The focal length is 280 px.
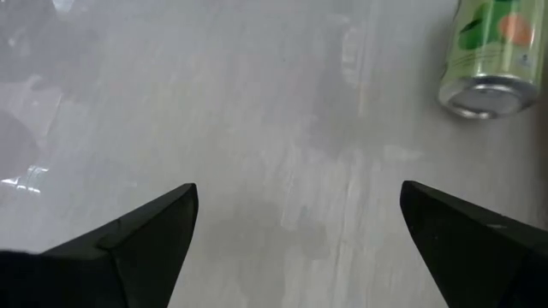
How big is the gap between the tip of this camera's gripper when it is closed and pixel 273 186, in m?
0.130

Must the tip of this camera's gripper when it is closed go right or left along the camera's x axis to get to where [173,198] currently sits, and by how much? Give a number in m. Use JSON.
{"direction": "left", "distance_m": 0.043}

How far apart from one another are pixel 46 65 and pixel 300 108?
0.237 meters

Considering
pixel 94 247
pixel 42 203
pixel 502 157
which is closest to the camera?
pixel 94 247

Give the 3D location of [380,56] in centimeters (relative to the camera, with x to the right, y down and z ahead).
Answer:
(10.5, -9.7, 27.4)

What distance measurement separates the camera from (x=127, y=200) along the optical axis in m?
0.230

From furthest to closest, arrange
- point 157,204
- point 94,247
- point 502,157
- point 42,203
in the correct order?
point 502,157 > point 42,203 > point 157,204 > point 94,247

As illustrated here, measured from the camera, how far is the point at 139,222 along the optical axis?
0.071m

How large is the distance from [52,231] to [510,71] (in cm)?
36.7

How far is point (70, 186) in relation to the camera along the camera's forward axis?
229mm

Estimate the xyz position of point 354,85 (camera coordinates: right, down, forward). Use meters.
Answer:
(0.076, -0.065, 0.265)

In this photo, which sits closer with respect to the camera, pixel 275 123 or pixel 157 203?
pixel 157 203

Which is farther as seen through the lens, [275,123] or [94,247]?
[275,123]

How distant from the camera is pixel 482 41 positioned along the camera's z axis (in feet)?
0.677

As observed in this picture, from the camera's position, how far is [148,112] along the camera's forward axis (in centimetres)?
24.8

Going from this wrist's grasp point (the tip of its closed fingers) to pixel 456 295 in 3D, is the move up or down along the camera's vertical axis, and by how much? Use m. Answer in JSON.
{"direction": "down", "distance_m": 0.023}

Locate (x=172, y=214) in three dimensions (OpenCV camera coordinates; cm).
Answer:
(-3.1, 1.8, 8.4)

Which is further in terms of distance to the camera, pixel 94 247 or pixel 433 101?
pixel 433 101

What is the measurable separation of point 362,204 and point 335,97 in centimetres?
10.1

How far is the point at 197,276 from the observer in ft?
0.719

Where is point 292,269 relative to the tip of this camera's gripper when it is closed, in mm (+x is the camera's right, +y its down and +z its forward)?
(4, 75, 115)

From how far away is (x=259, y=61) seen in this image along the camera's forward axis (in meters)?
0.265

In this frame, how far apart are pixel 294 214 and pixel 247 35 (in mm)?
176

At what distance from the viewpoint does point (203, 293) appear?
8.53 inches

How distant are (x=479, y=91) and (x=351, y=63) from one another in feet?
0.356

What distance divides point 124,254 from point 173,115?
20.3 centimetres

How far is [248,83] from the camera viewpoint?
10.20 inches
